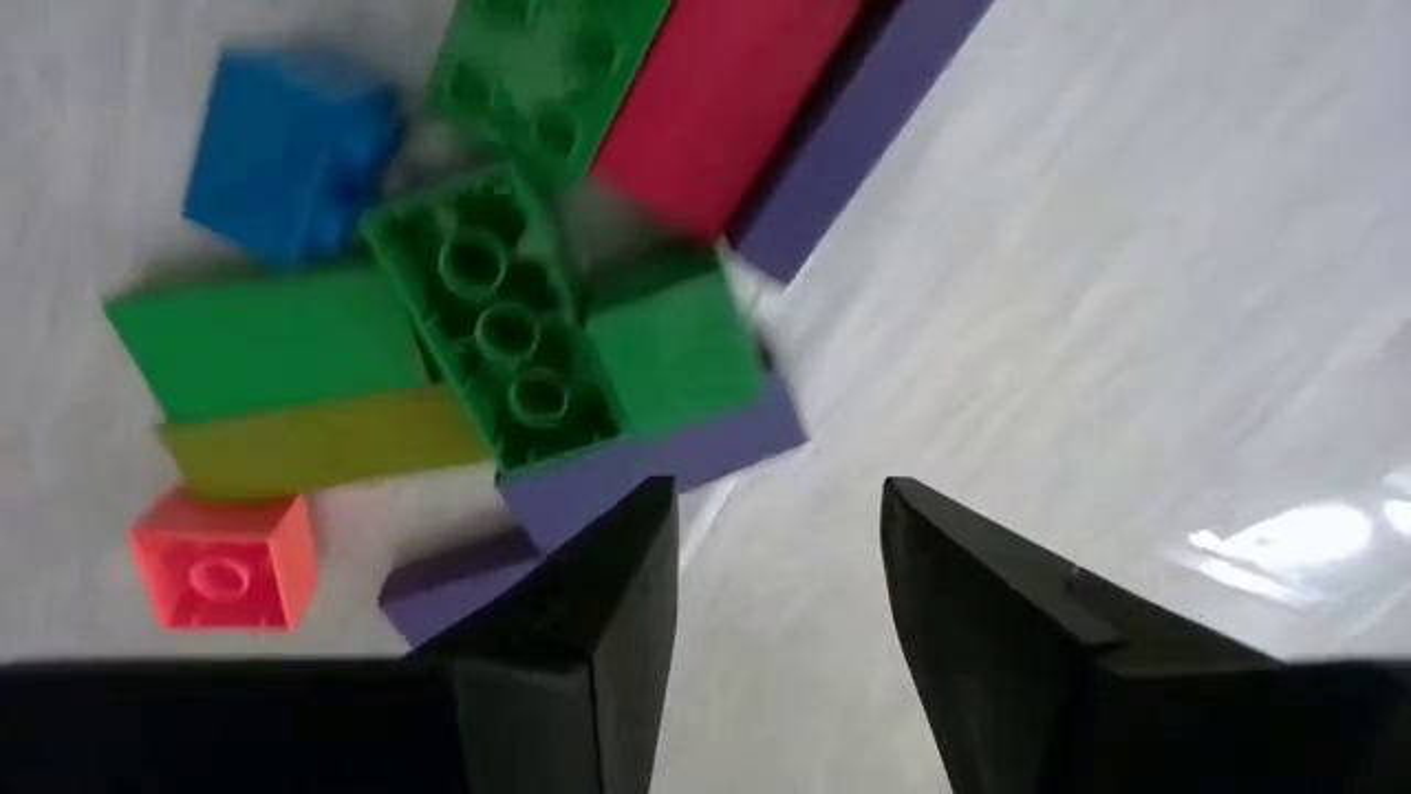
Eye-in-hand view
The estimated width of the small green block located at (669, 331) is 2.9 cm.
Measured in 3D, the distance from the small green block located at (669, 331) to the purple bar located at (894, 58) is 6.4 cm.
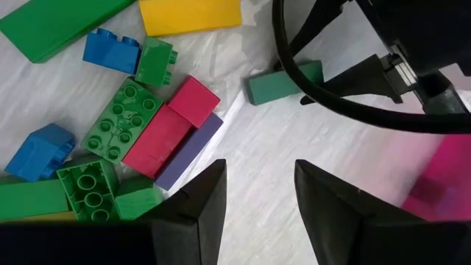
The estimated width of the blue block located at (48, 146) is 2.8 cm.
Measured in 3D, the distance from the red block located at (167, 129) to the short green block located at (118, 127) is 3.6 cm.
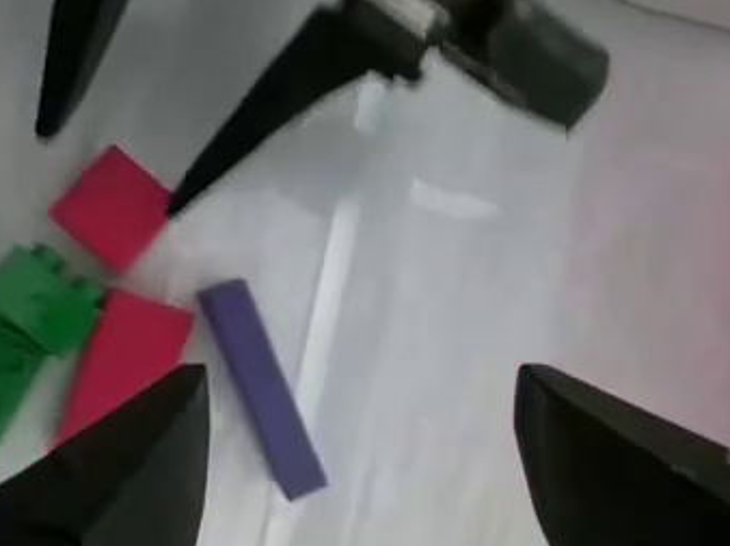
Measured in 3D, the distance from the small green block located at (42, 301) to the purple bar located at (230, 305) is 6.1 cm.
